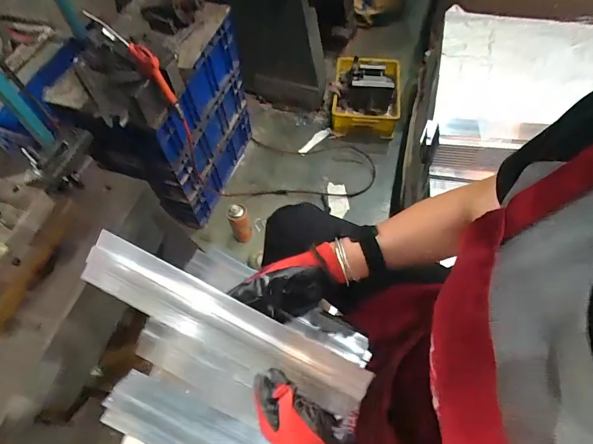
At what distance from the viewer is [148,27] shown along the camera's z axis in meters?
1.067

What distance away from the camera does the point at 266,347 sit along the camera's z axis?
15.61 inches

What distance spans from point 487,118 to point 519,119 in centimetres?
10.0

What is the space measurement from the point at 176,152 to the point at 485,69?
3.107 feet

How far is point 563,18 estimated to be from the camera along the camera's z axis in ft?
4.304

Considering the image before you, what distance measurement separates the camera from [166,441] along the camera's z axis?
0.514 meters

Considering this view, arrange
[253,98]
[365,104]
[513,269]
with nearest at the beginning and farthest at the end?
[513,269]
[365,104]
[253,98]

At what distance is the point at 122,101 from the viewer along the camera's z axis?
84.0cm

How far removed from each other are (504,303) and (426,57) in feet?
5.122

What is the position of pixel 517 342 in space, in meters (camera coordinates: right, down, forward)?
(0.142, 0.078, 0.238)

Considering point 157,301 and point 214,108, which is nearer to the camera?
point 157,301

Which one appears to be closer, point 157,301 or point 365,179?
point 157,301

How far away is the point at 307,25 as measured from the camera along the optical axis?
1.407 m

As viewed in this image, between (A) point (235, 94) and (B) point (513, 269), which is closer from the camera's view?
(B) point (513, 269)

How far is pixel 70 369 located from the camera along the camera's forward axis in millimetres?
508

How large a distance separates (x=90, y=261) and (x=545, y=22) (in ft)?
5.316

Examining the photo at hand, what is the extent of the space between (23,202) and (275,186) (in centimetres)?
95.6

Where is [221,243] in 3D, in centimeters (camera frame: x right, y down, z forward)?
(-27.0, 7.8, 133.5)

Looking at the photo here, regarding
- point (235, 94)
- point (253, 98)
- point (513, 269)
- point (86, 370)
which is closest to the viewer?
point (513, 269)

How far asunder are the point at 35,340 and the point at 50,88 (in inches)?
28.24

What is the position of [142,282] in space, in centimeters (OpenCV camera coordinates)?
(-16.6, 6.5, 39.7)

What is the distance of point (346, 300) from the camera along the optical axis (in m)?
0.582

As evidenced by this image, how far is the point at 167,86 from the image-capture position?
33.51 inches
